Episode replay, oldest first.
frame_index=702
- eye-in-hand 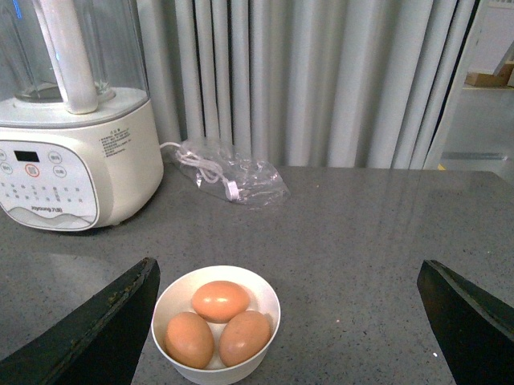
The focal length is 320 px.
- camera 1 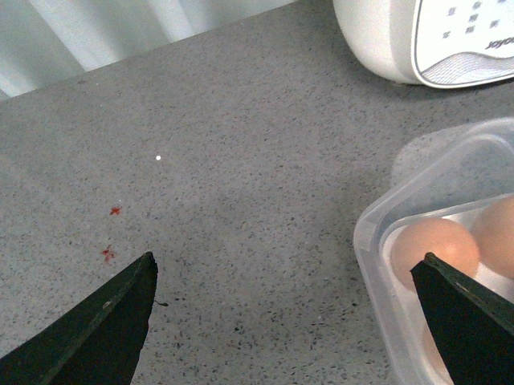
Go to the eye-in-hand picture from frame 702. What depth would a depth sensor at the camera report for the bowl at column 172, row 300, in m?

0.318 metres

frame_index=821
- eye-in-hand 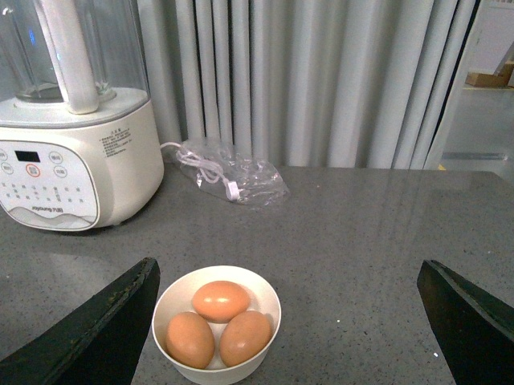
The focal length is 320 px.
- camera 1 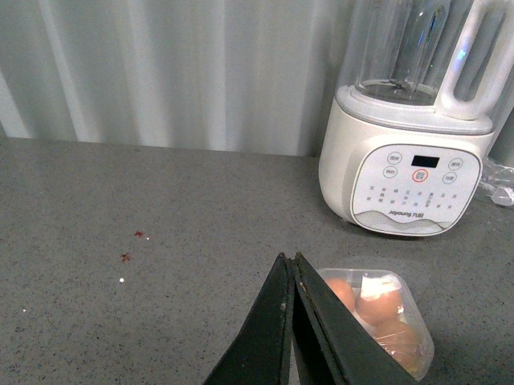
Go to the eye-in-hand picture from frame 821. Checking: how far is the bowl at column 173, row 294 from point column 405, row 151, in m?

0.550 metres

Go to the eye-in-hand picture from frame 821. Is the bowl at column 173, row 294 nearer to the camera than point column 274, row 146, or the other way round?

the bowl at column 173, row 294

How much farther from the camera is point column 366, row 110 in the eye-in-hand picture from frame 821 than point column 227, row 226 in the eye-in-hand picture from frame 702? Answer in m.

0.144 metres

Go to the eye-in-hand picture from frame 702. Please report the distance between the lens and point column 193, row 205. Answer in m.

0.539 metres

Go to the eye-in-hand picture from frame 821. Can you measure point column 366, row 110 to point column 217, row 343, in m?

0.521 metres

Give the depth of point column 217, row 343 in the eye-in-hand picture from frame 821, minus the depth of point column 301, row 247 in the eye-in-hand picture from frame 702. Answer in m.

-0.145 metres

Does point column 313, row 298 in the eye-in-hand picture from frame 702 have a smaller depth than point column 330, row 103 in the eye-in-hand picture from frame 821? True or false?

true

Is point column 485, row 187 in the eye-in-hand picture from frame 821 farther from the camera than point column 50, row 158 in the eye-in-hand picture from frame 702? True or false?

true

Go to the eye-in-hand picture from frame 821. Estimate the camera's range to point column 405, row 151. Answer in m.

0.657 metres

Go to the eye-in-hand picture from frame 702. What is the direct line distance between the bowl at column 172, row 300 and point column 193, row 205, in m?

0.239 metres

